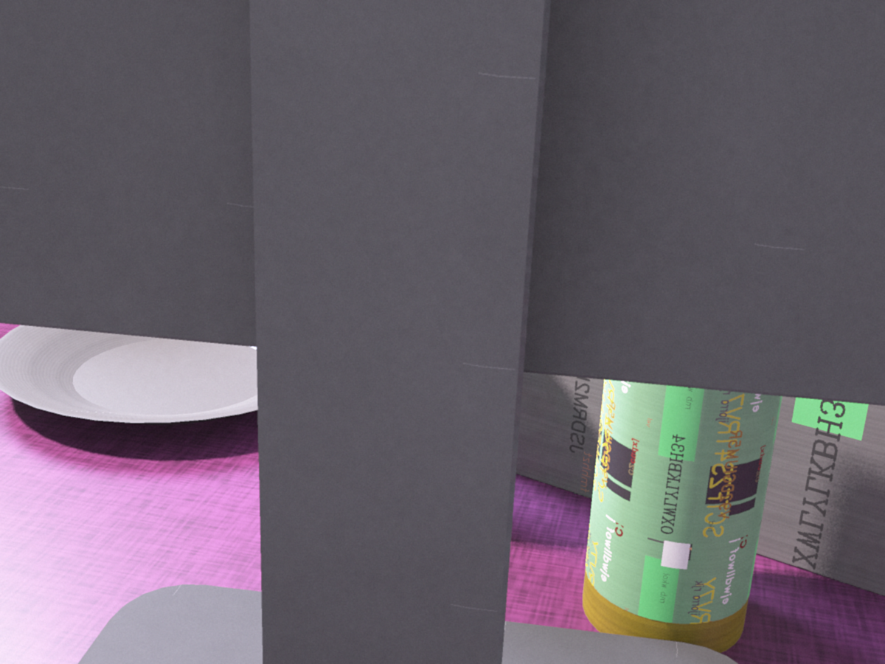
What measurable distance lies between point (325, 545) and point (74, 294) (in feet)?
0.280

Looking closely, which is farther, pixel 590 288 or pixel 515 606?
pixel 515 606

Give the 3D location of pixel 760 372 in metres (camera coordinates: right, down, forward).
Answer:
(0.071, 0.009, 0.242)

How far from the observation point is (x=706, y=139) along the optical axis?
0.226 metres

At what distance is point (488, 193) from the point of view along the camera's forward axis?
21.0 centimetres

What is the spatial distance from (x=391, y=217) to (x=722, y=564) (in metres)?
0.210

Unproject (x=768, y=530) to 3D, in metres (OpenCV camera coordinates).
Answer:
(0.131, 0.079, 0.437)

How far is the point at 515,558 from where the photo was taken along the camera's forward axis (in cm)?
43.3

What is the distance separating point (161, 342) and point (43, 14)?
39.8 cm

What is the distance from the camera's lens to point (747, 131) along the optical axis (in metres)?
0.225

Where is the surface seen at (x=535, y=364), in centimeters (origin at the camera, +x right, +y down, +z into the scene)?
(2.1, 0.7, 24.9)

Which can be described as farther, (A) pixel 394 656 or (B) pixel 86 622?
(B) pixel 86 622

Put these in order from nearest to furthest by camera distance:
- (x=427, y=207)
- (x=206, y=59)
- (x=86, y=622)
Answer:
1. (x=427, y=207)
2. (x=206, y=59)
3. (x=86, y=622)

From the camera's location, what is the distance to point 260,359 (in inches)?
9.01

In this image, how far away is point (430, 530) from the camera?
0.779 ft

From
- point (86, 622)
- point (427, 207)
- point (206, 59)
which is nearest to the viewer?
point (427, 207)

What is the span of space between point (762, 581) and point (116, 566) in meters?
0.250

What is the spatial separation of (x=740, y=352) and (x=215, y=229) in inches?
4.77

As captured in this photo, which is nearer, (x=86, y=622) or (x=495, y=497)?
(x=495, y=497)

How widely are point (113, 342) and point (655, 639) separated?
36.8 centimetres

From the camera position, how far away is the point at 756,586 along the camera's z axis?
16.58 inches

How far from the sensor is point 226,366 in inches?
23.34

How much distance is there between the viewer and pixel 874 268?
0.756ft
